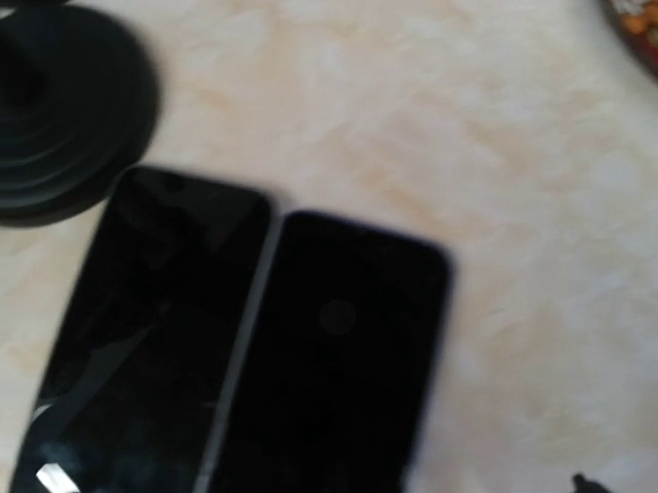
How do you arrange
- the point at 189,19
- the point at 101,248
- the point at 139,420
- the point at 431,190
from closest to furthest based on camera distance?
the point at 139,420 < the point at 101,248 < the point at 431,190 < the point at 189,19

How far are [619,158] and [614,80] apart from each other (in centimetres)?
4.8

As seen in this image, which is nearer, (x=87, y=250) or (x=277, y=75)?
(x=87, y=250)

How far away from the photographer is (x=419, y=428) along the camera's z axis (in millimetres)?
180

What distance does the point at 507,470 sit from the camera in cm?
18.5

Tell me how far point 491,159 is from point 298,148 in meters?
0.09

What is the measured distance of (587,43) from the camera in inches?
10.05

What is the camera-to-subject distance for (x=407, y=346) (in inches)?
7.44

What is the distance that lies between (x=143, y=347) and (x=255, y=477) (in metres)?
0.06

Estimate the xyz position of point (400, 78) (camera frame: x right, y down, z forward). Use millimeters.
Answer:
(36, -79, 237)

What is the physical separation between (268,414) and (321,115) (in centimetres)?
12.8

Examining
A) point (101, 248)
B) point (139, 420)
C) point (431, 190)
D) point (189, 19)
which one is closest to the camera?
point (139, 420)

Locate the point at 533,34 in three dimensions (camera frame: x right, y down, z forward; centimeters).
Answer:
(11.0, -11.2, 25.3)

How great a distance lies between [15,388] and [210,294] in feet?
0.28

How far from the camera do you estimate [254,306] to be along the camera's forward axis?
0.618 feet

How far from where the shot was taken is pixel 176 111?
0.22m

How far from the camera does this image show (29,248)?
7.83 inches

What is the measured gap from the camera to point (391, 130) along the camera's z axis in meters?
0.23

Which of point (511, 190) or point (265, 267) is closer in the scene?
point (265, 267)

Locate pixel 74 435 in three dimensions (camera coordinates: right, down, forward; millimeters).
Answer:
(-89, 67, 170)

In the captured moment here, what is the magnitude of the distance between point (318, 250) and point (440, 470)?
0.10m

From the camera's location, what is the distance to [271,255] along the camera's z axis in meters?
0.20

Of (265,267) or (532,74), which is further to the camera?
(532,74)
